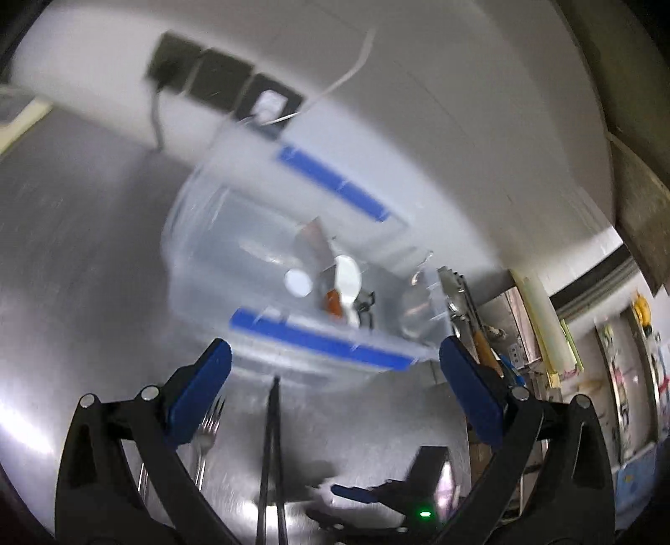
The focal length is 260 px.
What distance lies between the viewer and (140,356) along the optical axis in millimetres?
230

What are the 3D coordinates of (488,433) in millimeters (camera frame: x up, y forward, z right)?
(-56, 63, 52)

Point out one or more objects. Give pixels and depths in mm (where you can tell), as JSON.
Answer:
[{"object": "clear plastic bin", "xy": [235, 268]}, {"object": "white spoon", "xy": [348, 277], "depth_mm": 482}, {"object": "orange-handled utensil", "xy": [334, 303], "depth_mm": 433}]

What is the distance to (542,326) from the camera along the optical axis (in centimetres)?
47.2

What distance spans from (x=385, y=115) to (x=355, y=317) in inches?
13.87

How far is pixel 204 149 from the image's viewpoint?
393 mm

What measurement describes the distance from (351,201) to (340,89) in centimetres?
21.9

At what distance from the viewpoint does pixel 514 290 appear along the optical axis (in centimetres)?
60.3

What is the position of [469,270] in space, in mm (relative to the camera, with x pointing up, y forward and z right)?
(-3, 631, 364)

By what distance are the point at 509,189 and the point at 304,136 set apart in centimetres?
42.8

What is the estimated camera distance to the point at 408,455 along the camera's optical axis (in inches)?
15.18

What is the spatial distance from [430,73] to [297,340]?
0.42m

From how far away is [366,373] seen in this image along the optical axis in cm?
43.9

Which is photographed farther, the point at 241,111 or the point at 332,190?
the point at 332,190

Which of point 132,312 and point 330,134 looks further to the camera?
point 330,134

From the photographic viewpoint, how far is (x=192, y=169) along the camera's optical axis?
42.2cm

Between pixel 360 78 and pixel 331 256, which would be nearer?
pixel 360 78

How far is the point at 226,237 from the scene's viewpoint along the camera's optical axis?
1.284ft
